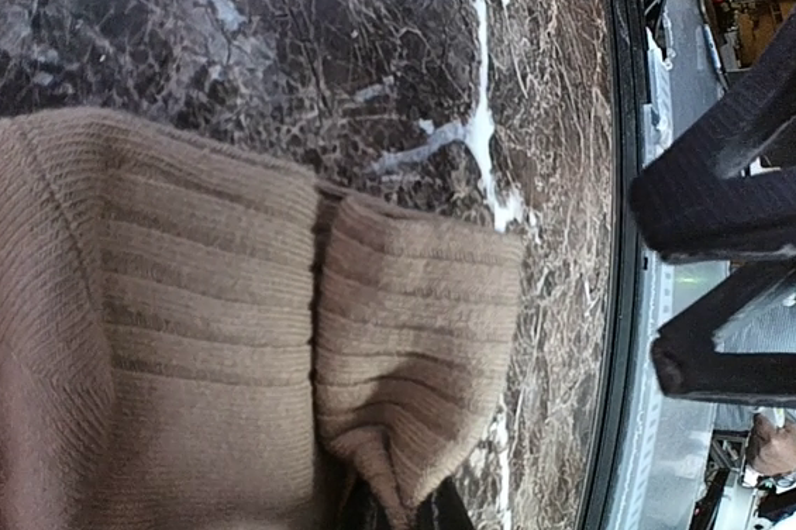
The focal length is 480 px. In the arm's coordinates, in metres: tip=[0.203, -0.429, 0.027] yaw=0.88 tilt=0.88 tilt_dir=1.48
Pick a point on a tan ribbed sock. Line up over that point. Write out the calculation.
Tan ribbed sock: pixel (165, 313)
Spot straight below the gripper: (362, 468)
Offset right in the picture ≈ -0.046 m
Offset up in the picture ≈ 0.042 m
Picture right, in the arm's axes = (cos(yaw), sin(yaw)) = (cos(0.88), sin(0.88)) = (0.637, 0.771)
Picture up, in the arm's axes = (-sin(yaw), cos(yaw)) = (-0.771, 0.637)
Move = offset right × picture right + offset up × picture up = -0.046 × (0.637, 0.771) + 0.042 × (-0.771, 0.637) = (-0.062, -0.009) m
New position = tip + move = (0.203, -0.429) + (-0.062, -0.009) = (0.141, -0.438) m
Length of the move = √((-0.062)² + (-0.009)²) = 0.063 m
Lined up before the move (within 0.02 m)? 0.063 ≥ 0.02, so no
